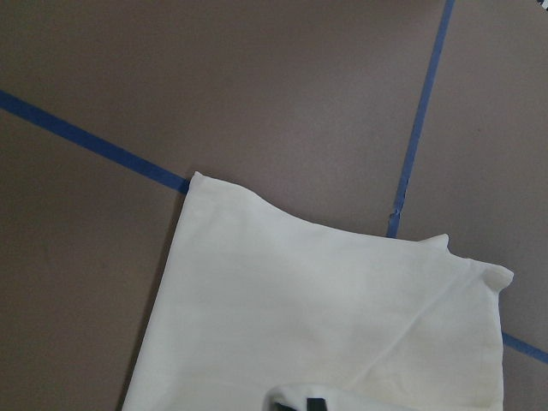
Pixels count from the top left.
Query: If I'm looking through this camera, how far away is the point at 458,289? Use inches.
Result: ~13.9 in
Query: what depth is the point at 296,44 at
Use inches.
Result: ~13.1 in
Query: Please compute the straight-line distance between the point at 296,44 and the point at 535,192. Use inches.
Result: ~11.9 in
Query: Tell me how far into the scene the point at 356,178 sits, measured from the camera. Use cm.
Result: ~33.3 cm
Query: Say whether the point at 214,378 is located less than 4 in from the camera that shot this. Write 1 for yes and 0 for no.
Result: 0
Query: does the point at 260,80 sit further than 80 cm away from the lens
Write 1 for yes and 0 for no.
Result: 0
